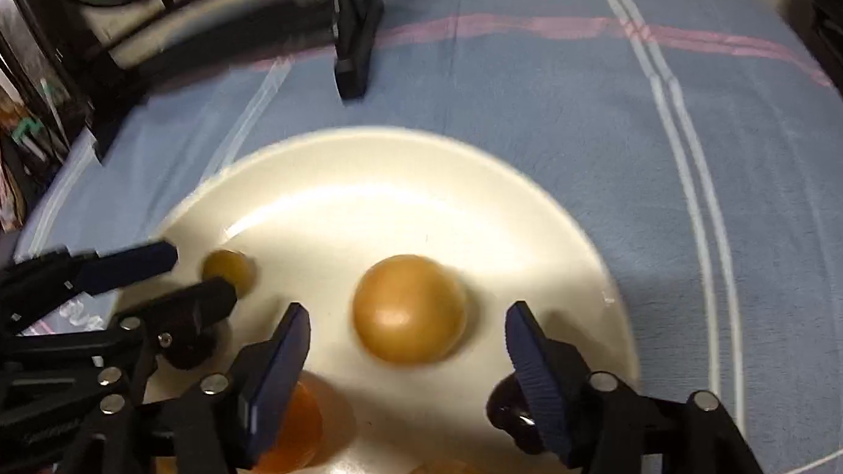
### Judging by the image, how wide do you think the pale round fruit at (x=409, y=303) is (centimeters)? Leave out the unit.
4.4

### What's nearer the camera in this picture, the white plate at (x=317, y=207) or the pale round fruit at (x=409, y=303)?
pale round fruit

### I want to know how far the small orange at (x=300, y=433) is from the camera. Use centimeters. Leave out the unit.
11.6

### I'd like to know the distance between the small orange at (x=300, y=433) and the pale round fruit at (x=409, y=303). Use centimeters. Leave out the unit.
6.5

